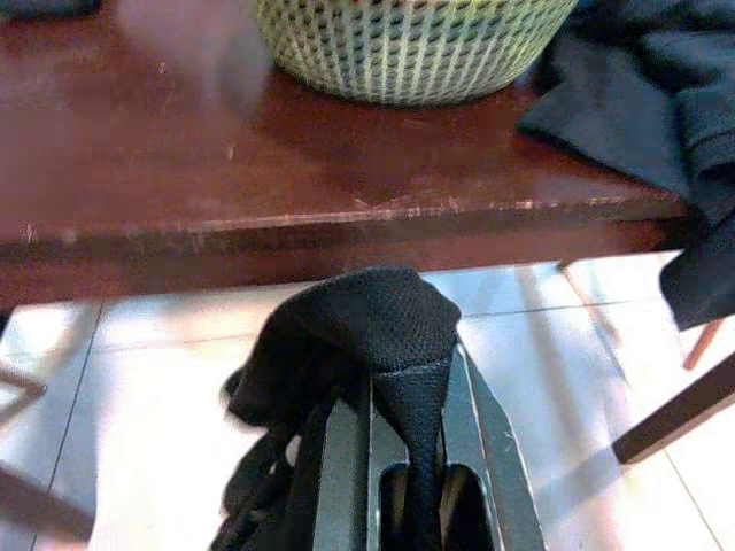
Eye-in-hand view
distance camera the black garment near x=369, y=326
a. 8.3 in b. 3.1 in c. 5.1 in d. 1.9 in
b.
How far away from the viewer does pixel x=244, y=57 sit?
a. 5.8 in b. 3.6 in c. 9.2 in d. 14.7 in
d.
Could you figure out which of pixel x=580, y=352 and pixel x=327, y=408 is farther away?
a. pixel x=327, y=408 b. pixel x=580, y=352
b.
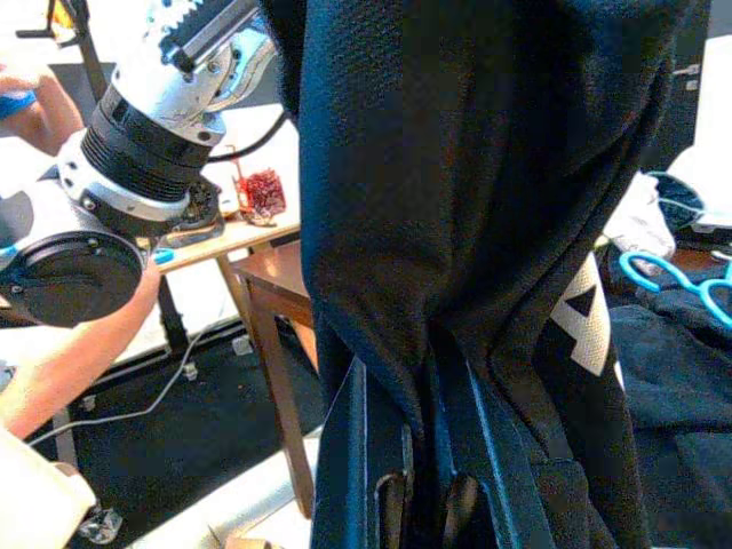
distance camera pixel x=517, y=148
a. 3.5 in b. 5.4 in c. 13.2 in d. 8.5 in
a.
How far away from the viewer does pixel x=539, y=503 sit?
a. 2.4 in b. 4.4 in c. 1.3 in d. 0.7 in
a.
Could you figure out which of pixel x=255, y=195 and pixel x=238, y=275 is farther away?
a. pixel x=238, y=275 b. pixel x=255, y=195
b.
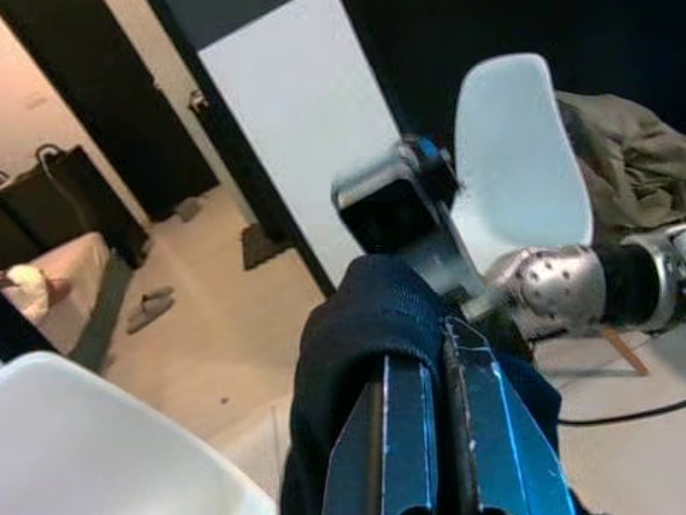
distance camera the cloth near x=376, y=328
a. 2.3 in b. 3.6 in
b.
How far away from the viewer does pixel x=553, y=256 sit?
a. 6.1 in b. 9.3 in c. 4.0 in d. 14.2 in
d.
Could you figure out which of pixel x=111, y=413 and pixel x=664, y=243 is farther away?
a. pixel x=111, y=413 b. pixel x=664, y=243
a.
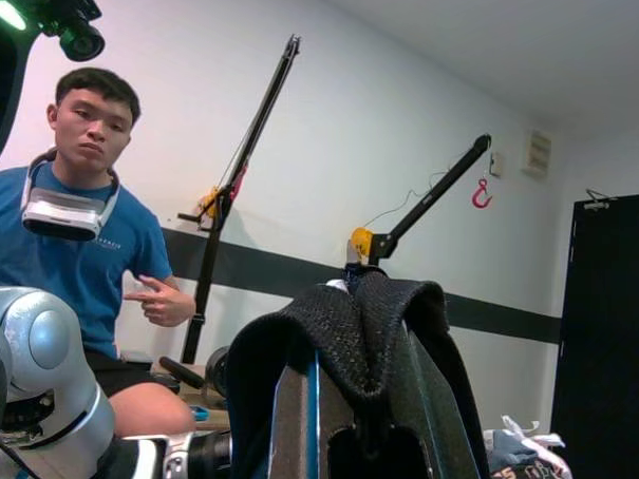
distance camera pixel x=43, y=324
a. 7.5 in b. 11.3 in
b.
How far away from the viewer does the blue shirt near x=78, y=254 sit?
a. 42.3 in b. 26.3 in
a.
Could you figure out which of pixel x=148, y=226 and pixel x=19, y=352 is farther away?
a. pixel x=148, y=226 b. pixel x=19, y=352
a.
